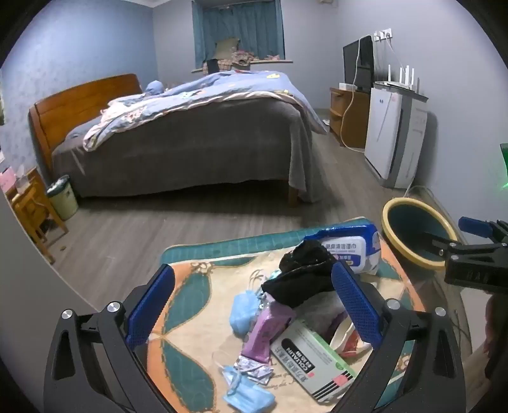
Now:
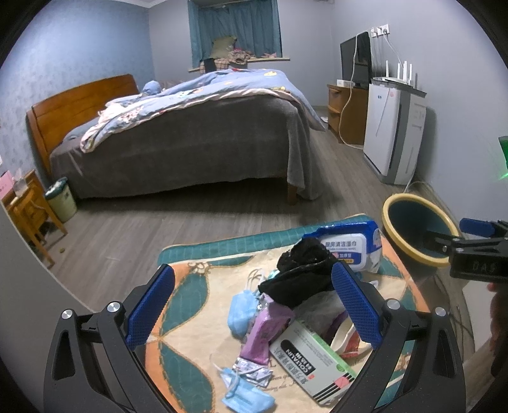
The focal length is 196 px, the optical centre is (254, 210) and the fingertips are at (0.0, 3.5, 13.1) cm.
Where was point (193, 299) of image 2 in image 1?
[195, 299]
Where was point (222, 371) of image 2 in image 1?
[223, 369]
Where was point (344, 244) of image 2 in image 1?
[344, 246]
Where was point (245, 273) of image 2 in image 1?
[247, 274]
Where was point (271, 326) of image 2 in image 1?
[272, 325]
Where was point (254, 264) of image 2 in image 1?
[255, 265]
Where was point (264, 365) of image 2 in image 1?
[265, 363]
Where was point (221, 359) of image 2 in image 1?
[222, 357]
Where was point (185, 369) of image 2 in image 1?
[187, 367]
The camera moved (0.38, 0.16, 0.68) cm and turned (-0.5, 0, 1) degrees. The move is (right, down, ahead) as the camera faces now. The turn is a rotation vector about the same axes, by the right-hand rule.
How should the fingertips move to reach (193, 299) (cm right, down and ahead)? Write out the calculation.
Same point in image 1: (195, 299)
Lens distortion: too large to triangulate
Depth ~ 32.1 cm
Right of the camera ~ -11.2 cm
Down from the camera ~ 16.5 cm
Offset = (right, down, depth) - fingertips = (-11.2, 16.5, 32.1) - (0.0, 3.5, 13.1) = (-11.2, 13.0, 19.0) cm
Would closing now pinch that exact spot? no
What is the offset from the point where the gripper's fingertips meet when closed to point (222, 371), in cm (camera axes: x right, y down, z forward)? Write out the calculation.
Same point in image 1: (223, 369)
Lens distortion: too large to triangulate
Depth ~ 20.5 cm
Right of the camera ~ -4.6 cm
Down from the camera ~ 23.0 cm
Offset = (right, down, depth) - fingertips = (-4.6, 23.0, 20.5) - (0.0, 3.5, 13.1) = (-4.6, 19.5, 7.4) cm
Would closing now pinch that exact spot? no
